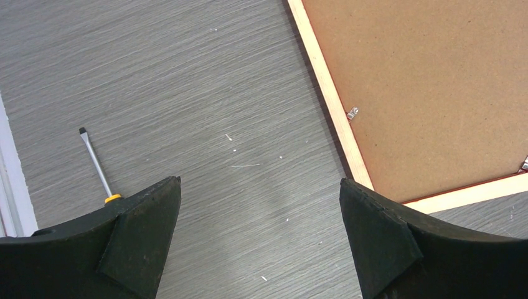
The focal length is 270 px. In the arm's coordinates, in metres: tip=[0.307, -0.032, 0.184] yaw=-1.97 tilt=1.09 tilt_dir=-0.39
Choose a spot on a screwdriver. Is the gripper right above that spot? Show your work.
Screwdriver: at (96, 167)
Spot straight below the gripper: (263, 197)
Offset right in the picture ≈ -0.198 m
Offset up in the picture ≈ 0.035 m
Picture right, in the arm's axes = (cos(yaw), sin(yaw)) = (cos(-1.97), sin(-1.97)) = (-0.389, -0.921)
Picture up, in the arm's axes = (-sin(yaw), cos(yaw)) = (0.921, -0.389)
Move = offset right × picture right + offset up × picture up = -0.198 × (-0.389, -0.921) + 0.035 × (0.921, -0.389) = (0.109, 0.169) m
New position = tip + move = (0.307, -0.032) + (0.109, 0.169) = (0.416, 0.137) m
Distance to move = √(0.109² + 0.169²) = 0.201 m
Lined up (within 0.02 m)? 0.201 ≥ 0.02, so no
